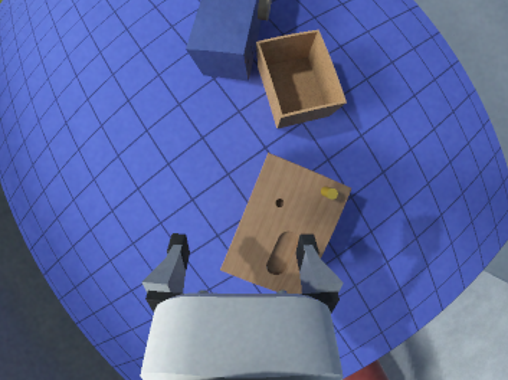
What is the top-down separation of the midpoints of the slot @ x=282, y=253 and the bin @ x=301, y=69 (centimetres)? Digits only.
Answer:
16.5
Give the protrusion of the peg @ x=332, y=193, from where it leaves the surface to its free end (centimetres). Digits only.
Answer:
2.2
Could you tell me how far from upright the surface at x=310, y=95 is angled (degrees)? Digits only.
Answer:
90
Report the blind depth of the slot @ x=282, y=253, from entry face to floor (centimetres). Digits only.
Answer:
0.6
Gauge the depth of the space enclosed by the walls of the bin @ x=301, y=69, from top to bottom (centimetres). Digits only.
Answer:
6.0
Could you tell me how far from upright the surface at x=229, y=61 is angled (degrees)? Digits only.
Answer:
0
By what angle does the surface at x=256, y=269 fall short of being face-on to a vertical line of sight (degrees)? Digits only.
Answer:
0
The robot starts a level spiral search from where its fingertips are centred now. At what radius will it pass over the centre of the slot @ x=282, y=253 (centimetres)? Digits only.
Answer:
3.9
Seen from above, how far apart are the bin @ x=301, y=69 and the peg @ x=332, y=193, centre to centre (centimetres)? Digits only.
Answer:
11.1
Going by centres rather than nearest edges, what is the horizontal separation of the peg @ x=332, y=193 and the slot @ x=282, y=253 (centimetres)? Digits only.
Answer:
6.5
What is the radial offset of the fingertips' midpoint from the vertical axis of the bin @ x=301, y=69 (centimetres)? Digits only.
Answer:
14.6
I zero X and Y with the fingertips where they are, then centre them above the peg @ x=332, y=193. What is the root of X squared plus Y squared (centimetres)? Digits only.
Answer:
7.1
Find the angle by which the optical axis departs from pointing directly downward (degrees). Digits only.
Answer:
5
